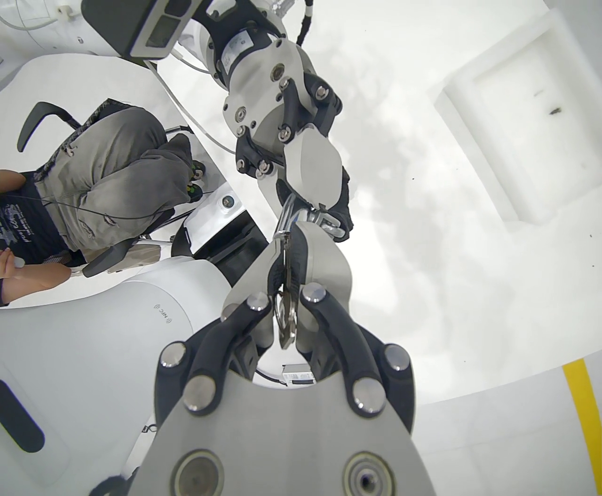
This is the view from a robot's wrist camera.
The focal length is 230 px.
[INFO] nearer to lens (the point at 182,465 / the point at 500,415): point at 182,465
[INFO] nearer to lens (the point at 455,429 / the point at 97,9): point at 97,9
[INFO] nearer to lens (the point at 137,71 / the point at 269,16): point at 269,16
[INFO] depth of the point at 225,216 (cm): 85.6
[INFO] distance from the point at 500,415 to the point at 137,71 (cm): 279.5
[INFO] point-to-point distance the point at 182,465–the point at 225,216 (cm): 85.2
